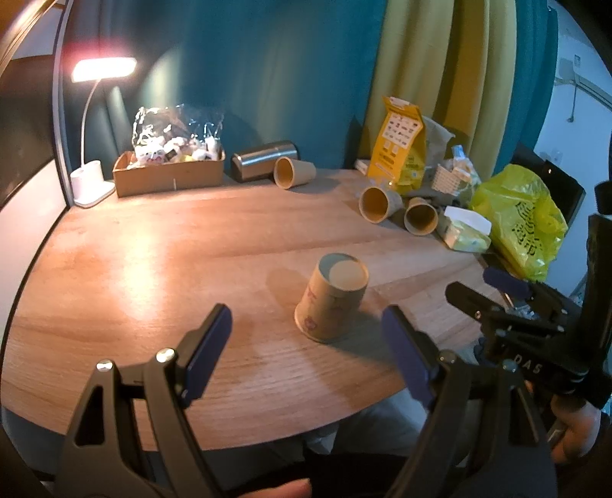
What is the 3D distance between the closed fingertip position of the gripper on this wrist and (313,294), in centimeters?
9.7

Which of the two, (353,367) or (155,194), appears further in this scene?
(155,194)

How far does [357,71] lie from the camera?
1.737 ft

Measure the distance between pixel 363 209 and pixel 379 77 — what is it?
0.451 meters

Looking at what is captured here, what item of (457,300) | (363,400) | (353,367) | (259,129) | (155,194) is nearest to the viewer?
(457,300)

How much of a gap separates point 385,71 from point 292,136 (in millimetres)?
365

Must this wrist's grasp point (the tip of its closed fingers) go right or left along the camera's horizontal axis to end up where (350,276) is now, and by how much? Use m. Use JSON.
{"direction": "right", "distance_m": 0.044}

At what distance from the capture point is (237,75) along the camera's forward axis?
0.444m

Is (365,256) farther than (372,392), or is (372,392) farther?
(365,256)

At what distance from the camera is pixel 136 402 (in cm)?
14.3

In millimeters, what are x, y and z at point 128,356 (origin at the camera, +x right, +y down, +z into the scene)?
(-190, 117, 177)

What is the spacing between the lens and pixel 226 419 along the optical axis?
0.528 feet

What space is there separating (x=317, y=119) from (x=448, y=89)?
0.518 meters

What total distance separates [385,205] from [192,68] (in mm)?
549

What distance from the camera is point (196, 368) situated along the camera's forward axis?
71 millimetres

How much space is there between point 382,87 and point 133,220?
2.449ft

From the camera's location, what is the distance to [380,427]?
29.6cm

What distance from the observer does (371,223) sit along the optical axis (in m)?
0.474

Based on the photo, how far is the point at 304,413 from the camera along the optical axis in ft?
0.591

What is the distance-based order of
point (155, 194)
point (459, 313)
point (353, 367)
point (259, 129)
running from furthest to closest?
point (259, 129) > point (155, 194) > point (459, 313) > point (353, 367)

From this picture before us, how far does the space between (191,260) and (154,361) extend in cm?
26.6

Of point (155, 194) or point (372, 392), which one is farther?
point (155, 194)

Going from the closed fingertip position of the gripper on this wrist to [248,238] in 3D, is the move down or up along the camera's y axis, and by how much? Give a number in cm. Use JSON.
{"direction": "up", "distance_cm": 4.9}

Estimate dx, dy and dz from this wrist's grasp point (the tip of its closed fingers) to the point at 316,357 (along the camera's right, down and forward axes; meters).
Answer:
(0.012, 0.084, 0.102)

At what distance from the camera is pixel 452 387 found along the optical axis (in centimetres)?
5.5

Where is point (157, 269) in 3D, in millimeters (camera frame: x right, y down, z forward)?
(-206, 31, 278)

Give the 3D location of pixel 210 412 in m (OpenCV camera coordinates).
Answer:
(-0.087, 0.151, 0.162)
